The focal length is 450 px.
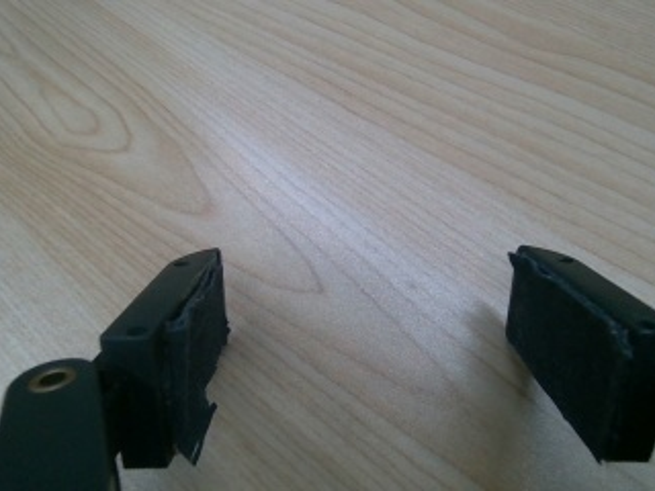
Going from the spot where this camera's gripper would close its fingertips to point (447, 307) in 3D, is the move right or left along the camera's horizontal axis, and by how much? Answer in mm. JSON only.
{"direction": "right", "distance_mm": 20}

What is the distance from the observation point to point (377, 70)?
0.155 metres

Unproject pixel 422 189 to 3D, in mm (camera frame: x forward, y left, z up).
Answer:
(128, -27, 16)

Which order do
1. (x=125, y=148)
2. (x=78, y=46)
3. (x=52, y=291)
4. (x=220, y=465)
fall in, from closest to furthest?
(x=220, y=465) → (x=52, y=291) → (x=125, y=148) → (x=78, y=46)

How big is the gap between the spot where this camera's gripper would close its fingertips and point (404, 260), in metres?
0.012

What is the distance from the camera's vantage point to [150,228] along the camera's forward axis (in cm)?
12.1

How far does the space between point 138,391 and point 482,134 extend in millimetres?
121

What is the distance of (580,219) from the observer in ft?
0.406

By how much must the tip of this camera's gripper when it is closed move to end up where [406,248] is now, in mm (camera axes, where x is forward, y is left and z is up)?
(5, -11, 8)

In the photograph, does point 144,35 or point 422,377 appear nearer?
point 422,377

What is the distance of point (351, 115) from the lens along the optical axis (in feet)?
0.470

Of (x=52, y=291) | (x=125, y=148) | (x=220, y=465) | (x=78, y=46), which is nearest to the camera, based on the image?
(x=220, y=465)

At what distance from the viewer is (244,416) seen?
0.096 metres

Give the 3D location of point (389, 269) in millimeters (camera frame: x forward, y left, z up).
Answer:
(114, -16, -6)

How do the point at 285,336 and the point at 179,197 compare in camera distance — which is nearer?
the point at 285,336

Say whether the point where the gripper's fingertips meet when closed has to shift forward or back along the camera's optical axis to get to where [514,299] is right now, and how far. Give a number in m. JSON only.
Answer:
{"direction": "back", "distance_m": 0.023}

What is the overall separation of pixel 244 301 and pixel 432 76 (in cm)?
10.2

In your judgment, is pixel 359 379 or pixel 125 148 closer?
pixel 359 379

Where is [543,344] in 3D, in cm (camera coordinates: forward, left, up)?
(7.9, -3.9, -1.8)

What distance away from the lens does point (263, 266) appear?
0.376 ft

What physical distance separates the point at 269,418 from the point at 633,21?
0.195 m

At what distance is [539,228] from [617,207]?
0.084 feet

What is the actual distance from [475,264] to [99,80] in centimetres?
13.7

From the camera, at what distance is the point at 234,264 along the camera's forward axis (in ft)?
0.377

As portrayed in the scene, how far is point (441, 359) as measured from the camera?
102 millimetres

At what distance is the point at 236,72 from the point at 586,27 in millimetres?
133

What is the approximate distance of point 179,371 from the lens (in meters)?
0.068
